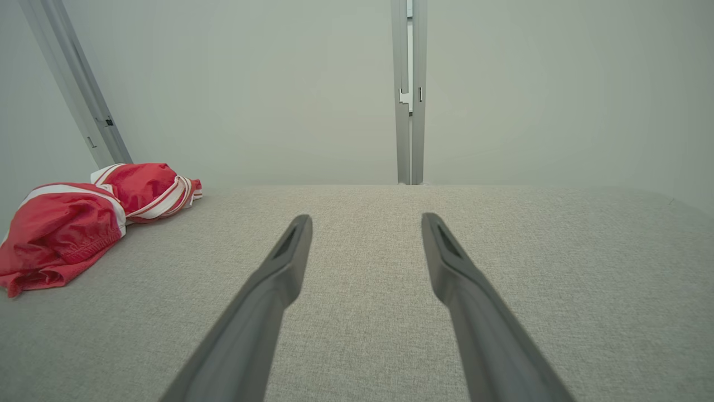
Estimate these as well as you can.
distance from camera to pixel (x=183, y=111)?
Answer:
84.5 cm
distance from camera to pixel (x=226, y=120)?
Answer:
83.2 cm
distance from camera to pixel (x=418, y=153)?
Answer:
77.9 cm
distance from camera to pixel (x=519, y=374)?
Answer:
5.5 cm
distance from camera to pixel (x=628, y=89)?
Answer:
58.6 cm
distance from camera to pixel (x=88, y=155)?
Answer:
82.4 cm
